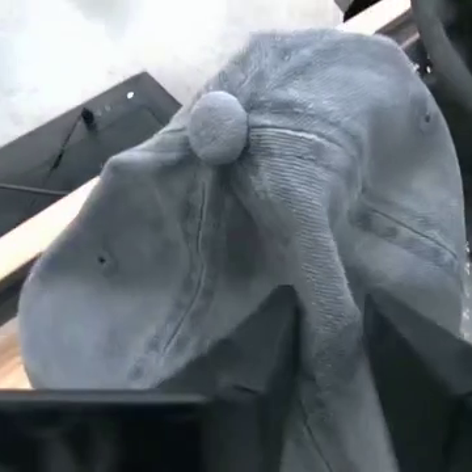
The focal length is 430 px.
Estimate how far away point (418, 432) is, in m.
0.073
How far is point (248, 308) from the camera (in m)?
0.113
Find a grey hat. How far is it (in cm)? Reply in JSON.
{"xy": [289, 189], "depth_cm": 9.8}
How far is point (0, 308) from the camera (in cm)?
25.8
